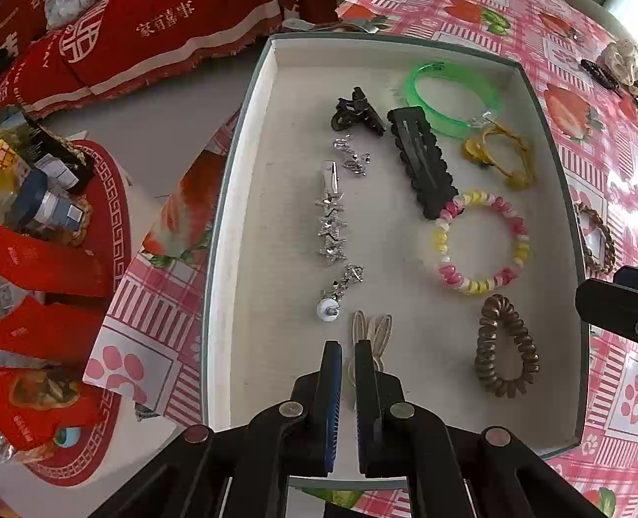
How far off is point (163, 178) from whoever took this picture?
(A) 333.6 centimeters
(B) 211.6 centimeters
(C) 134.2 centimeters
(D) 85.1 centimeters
D
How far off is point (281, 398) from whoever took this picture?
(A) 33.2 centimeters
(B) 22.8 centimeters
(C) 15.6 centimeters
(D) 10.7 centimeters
C
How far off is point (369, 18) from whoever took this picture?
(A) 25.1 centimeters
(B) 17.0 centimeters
A
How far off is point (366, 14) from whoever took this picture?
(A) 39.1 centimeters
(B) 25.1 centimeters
B
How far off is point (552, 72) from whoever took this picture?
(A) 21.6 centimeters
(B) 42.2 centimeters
A
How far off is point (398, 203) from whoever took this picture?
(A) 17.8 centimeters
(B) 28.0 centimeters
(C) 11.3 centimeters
A
